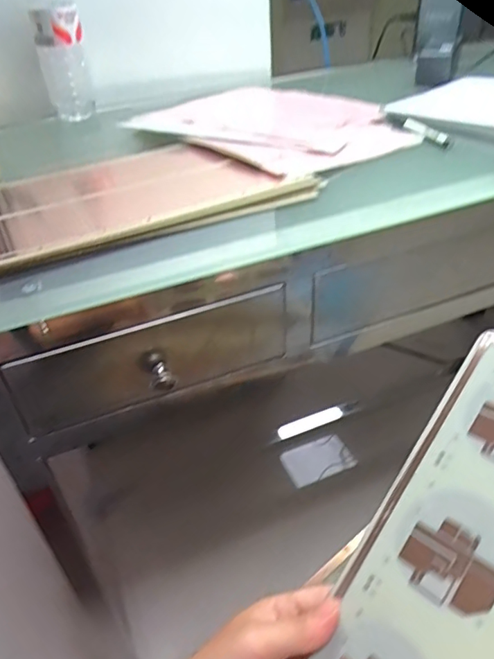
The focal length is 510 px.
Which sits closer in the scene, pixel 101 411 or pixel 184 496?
pixel 101 411

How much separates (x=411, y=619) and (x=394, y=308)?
320 millimetres

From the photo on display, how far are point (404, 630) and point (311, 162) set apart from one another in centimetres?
44.3

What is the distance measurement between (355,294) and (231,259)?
14.4 cm

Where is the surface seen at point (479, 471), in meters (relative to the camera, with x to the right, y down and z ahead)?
(0.140, 0.085, 0.308)

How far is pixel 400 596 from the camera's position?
0.294 metres

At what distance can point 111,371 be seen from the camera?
44.0 cm

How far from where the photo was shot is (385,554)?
0.309 metres

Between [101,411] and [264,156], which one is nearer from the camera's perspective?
[101,411]

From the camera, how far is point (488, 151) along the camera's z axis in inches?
22.25

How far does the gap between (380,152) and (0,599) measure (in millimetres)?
1199

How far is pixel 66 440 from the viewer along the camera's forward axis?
0.464 metres

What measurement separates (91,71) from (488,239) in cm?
63.3

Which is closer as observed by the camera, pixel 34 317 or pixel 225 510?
pixel 34 317

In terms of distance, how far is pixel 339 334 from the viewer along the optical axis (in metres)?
0.528

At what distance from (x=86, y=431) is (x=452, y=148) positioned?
49.7cm

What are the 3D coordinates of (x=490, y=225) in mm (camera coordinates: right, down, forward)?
(254, -108, 538)

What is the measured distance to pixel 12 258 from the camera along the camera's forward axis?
16.76 inches

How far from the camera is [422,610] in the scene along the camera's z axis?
0.284 m

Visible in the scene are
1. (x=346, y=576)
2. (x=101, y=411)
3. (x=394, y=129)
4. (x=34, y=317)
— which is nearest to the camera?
(x=346, y=576)

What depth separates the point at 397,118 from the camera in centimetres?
67.8

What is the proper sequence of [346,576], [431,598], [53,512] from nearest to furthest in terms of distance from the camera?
[431,598] → [346,576] → [53,512]

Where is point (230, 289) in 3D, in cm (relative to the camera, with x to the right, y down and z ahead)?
(-1.5, -3.5, 44.2)
